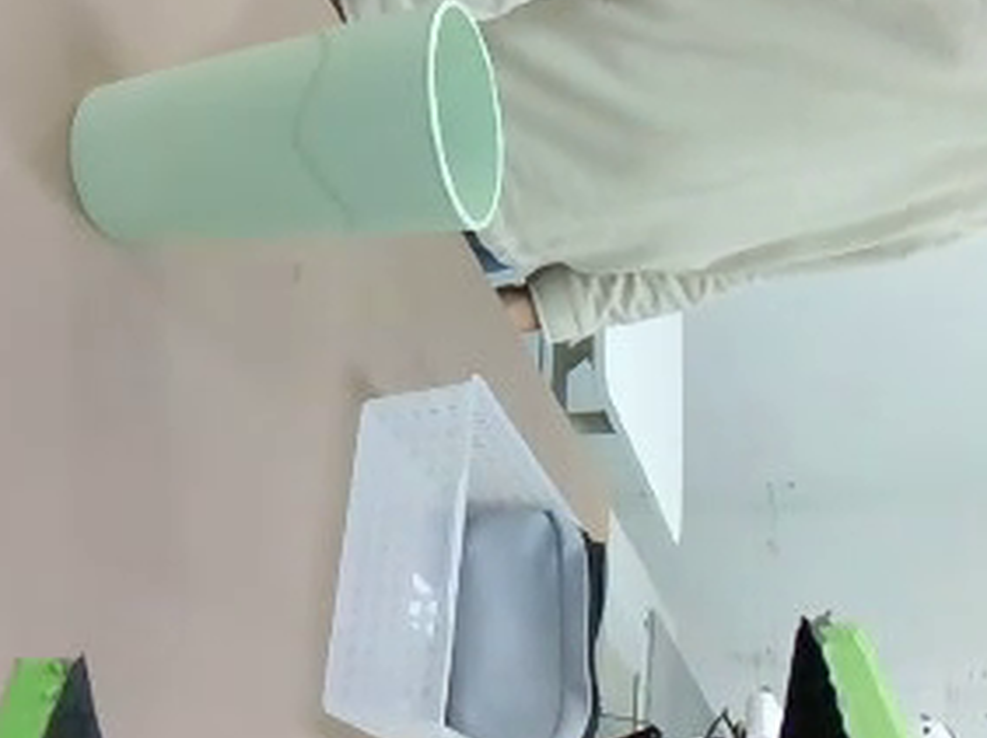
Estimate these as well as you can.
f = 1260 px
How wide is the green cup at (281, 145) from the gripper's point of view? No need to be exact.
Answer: about 3 inches
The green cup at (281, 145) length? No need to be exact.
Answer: about 7 inches
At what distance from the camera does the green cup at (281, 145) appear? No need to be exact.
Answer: about 18 inches
